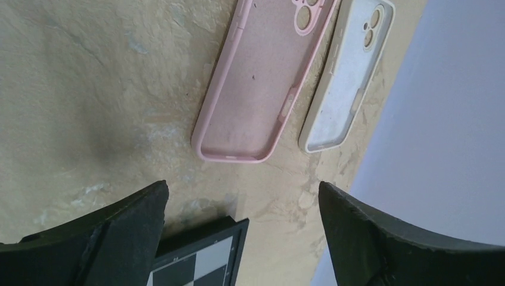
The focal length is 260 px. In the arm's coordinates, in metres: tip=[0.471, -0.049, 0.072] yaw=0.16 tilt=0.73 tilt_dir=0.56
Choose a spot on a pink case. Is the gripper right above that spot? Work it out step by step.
Pink case: at (268, 49)
Going straight down, the gripper lands at: (197, 147)
Offset right in the picture ≈ 0.064 m
Offset up in the picture ≈ 0.059 m
Picture right, in the arm's axes = (cos(yaw), sin(yaw)) = (cos(0.16), sin(0.16)) = (0.987, 0.159)
Picture up, in the arm's axes = (-sin(yaw), cos(yaw)) = (-0.159, 0.987)
Move = offset right · picture right + offset up · picture up = 0.064 · (0.987, 0.159) + 0.059 · (-0.159, 0.987) = (0.054, 0.068) m
Goal = tip + move = (0.471, -0.049) + (0.054, 0.068) = (0.525, 0.019) m
Distance to move = √(0.054² + 0.068²) = 0.087 m
Lined up (within 0.02 m)? 0.087 ≥ 0.02, so no
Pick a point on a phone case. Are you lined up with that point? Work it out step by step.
Phone case: at (357, 49)
Going straight down, the gripper lands at: (197, 147)
Offset right in the picture ≈ 0.172 m
Offset up in the picture ≈ 0.046 m
Picture right, in the arm's axes = (cos(yaw), sin(yaw)) = (cos(0.16), sin(0.16)) = (0.987, 0.159)
Picture up, in the arm's axes = (-sin(yaw), cos(yaw)) = (-0.159, 0.987)
Move = offset right · picture right + offset up · picture up = 0.172 · (0.987, 0.159) + 0.046 · (-0.159, 0.987) = (0.162, 0.073) m
Goal = tip + move = (0.471, -0.049) + (0.162, 0.073) = (0.633, 0.024) m
Distance to move = √(0.162² + 0.073²) = 0.178 m
Lined up (within 0.02 m)? 0.178 ≥ 0.02, so no
